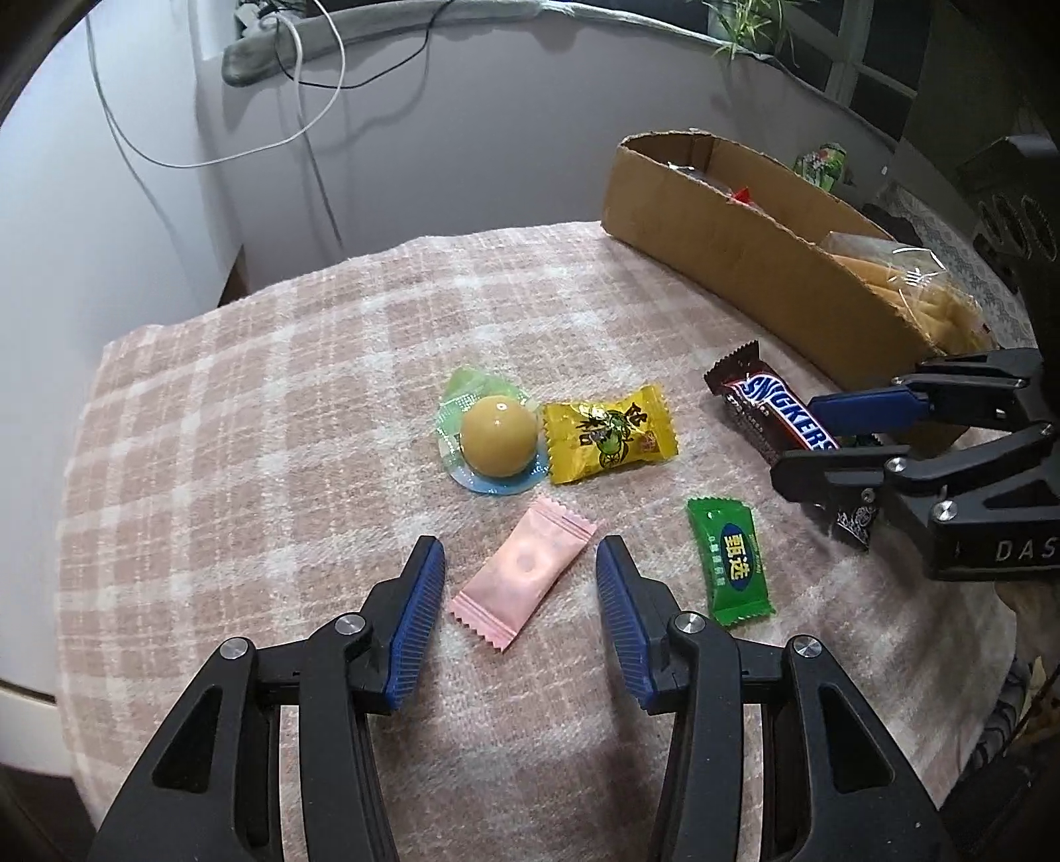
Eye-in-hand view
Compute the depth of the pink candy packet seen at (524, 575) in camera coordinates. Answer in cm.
11.3 centimeters

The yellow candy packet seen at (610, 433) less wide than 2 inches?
yes

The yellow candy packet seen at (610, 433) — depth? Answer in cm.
13.4 centimeters

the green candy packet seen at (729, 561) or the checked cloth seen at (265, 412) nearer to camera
the green candy packet

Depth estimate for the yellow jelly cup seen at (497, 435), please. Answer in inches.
5.0 inches

